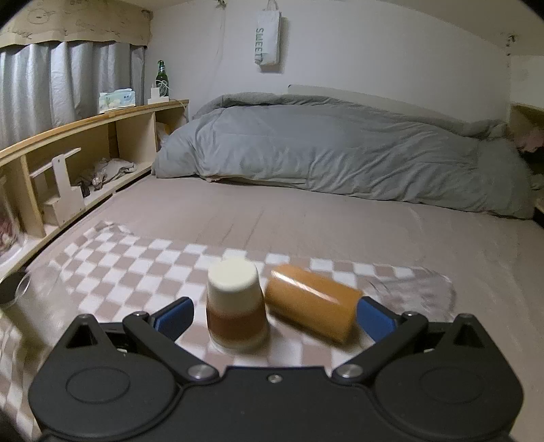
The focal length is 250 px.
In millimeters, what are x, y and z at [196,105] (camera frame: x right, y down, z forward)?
(-446, -723, 1216)

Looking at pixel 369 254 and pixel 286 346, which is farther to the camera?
pixel 369 254

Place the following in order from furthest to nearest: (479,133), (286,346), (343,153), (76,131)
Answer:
(479,133)
(343,153)
(76,131)
(286,346)

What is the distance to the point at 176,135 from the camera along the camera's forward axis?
3.114ft

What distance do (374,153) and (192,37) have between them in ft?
3.737

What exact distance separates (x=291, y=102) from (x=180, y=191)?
0.670m

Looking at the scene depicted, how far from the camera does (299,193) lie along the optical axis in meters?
0.925

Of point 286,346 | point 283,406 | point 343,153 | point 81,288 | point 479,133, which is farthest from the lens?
point 479,133

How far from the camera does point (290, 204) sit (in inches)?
33.23

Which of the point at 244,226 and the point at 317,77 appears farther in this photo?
the point at 317,77

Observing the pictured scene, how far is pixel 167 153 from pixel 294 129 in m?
0.531

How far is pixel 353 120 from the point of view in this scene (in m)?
0.997

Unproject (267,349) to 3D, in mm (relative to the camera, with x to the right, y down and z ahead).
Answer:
(-12, 142, 294)

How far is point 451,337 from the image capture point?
0.065m

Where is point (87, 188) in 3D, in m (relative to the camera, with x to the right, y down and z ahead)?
(-0.701, -0.175, 0.727)

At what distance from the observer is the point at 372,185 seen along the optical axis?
3.004ft

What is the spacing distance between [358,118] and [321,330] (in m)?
1.005

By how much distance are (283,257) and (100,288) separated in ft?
1.105

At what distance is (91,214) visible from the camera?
0.647 metres

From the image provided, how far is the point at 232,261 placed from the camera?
0.277m

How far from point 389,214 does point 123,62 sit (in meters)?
1.475

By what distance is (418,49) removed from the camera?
0.883m

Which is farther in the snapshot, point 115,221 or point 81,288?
point 115,221
